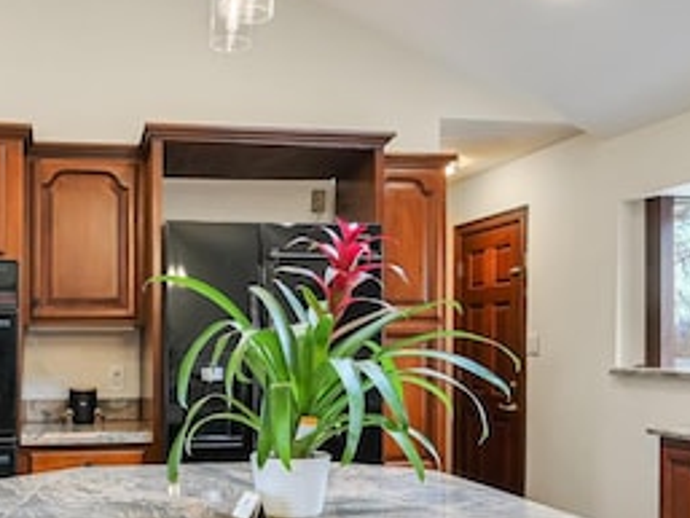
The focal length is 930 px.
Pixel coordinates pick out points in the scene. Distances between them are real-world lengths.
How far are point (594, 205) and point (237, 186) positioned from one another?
1.90m

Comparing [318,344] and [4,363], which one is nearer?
[318,344]

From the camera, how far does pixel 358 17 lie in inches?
196

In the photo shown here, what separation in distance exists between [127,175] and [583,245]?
2.54 m

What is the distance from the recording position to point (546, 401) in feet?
18.4

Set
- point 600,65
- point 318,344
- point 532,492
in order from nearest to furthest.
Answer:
point 318,344, point 600,65, point 532,492

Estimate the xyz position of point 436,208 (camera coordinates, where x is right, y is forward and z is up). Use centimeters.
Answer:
(42, 476, 23)

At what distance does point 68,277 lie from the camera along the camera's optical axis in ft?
13.3

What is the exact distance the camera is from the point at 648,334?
4987 mm

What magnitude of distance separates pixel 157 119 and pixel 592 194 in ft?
7.69

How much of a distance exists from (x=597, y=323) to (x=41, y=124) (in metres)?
3.03

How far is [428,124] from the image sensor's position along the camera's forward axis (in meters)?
5.05

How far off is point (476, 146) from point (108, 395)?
2680 millimetres

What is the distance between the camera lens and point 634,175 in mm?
4989

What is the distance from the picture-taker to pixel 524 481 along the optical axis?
5.80 metres

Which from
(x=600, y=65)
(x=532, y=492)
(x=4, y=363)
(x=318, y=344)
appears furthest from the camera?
(x=532, y=492)

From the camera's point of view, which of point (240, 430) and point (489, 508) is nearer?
point (489, 508)

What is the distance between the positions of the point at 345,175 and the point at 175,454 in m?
3.10

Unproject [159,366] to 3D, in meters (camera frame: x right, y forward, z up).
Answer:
(-0.81, 3.95, -0.47)

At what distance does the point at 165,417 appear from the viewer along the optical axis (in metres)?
3.90

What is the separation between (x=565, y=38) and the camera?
448 cm

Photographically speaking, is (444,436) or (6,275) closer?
(6,275)

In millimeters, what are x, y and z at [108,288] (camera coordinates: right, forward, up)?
(-1066, 4087, -130)
